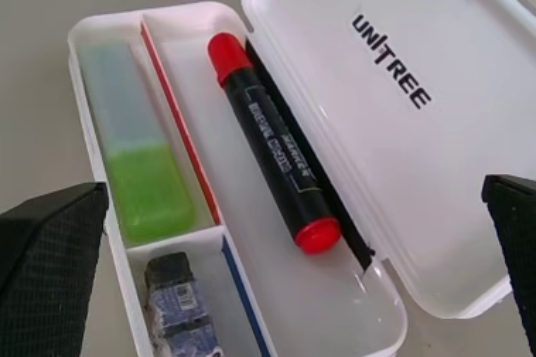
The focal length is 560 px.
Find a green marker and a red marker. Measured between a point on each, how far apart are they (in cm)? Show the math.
Green marker: at (153, 201), depth ≈ 20.9 cm
Red marker: at (313, 225), depth ≈ 20.8 cm
Difference across the image ≈ 6.0 cm
Depth difference = 20.9 - 20.8 = 0.1 cm
Straight-line distance = √(difference across the image² + depth difference²) = √(6.0² + 0.1²) = 6.0 cm
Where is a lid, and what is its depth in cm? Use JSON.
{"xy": [423, 84], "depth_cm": 20.7}
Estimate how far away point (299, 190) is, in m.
0.218
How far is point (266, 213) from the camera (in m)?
0.226
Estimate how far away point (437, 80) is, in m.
0.202
